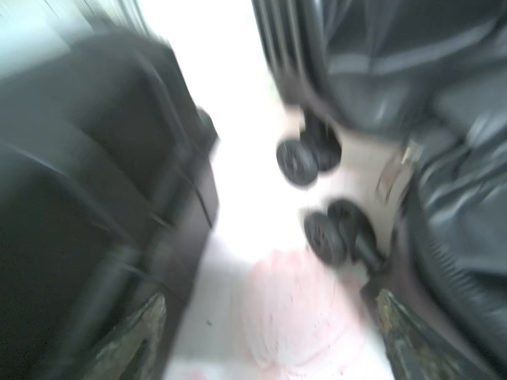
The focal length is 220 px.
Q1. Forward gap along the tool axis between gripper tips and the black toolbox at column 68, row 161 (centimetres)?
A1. 1.0 centimetres

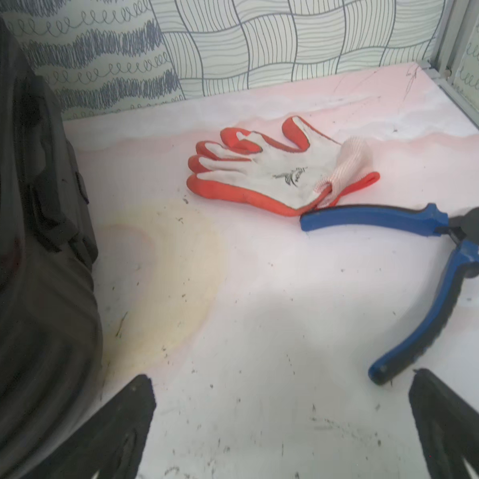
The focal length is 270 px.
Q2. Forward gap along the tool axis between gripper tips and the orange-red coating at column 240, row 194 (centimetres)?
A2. 17.0 centimetres

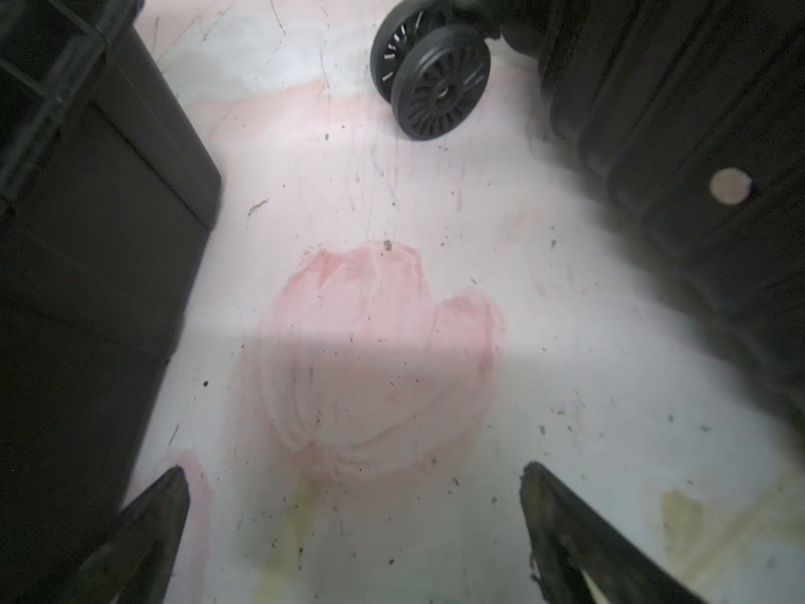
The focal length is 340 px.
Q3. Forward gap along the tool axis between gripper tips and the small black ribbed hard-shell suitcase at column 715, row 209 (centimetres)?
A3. 4.4 centimetres

